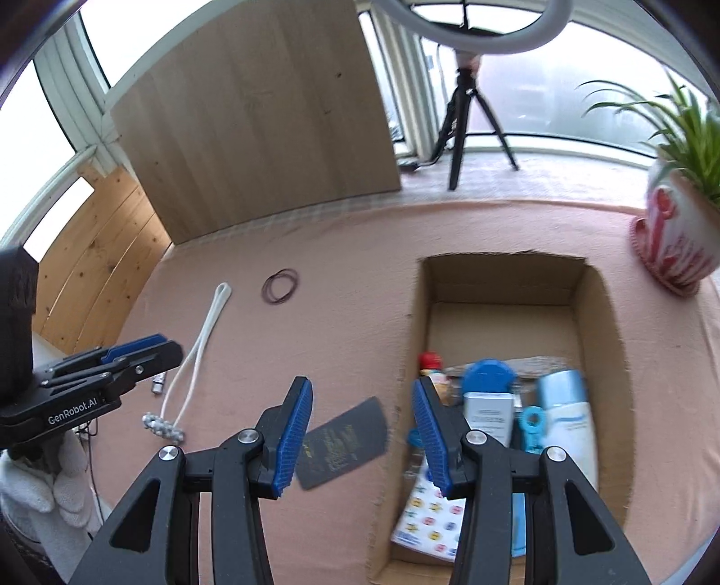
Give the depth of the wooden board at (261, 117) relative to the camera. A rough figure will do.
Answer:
The wooden board at (261, 117) sits about 13 inches away.
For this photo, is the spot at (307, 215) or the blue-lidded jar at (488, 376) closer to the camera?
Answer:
The blue-lidded jar at (488, 376) is closest.
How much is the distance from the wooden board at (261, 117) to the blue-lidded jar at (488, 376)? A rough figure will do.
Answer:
They're about 18 inches apart.
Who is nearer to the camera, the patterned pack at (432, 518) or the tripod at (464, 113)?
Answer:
Closer: the patterned pack
